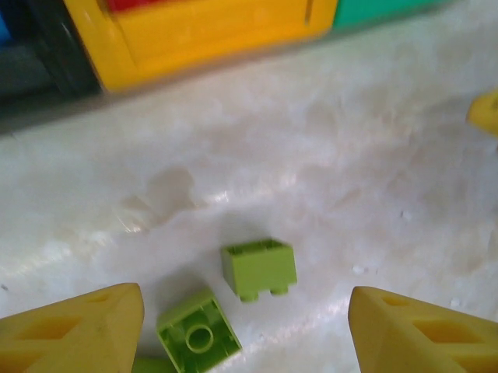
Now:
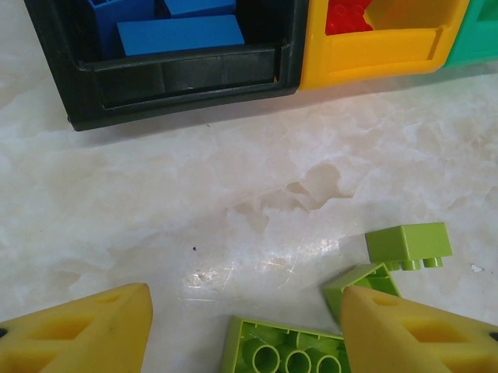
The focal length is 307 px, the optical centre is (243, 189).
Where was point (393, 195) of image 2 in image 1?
[263, 197]
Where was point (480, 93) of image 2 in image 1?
[408, 46]
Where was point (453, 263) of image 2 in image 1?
[330, 267]
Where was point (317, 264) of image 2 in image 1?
[157, 288]
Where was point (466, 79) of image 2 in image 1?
[391, 27]
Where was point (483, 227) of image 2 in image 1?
[376, 221]
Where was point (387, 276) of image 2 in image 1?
[217, 309]
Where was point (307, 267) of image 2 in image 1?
[146, 292]
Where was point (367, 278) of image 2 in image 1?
[203, 307]
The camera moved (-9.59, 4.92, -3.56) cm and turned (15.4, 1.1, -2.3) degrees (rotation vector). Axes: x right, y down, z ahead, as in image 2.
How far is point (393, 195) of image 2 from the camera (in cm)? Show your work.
Match in image 1: (263, 197)
Lens distortion: small
Corrected for the turn = (263, 197) rotated by (-15.4, -1.1, 2.3) degrees = (256, 283)
Parallax in x = 256 - 393 = -137 px
Pixels from centre = 256 - 243 = 13 px
Depth = (focal length * move right - pixels from centre * move ahead) / parallax = (307 * (-9.59) - 13 * (-3.56)) / (-137) = (-2944.13 - (-46.28)) / (-137) = -2897.85 / (-137) = 21.2 cm
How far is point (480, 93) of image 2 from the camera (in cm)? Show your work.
Match in image 1: (408, 46)
Lens distortion: small
Corrected for the turn = (408, 46) rotated by (-15.4, -1.1, 2.3) degrees = (392, 144)
Parallax in x = 392 - 480 = -88 px
Pixels from centre = 392 - 243 = 149 px
Depth = (focal length * move right - pixels from centre * move ahead) / parallax = (307 * (-9.59) - 149 * (-3.56)) / (-88) = (-2944.13 - (-530.44)) / (-88) = -2413.69 / (-88) = 27.4 cm
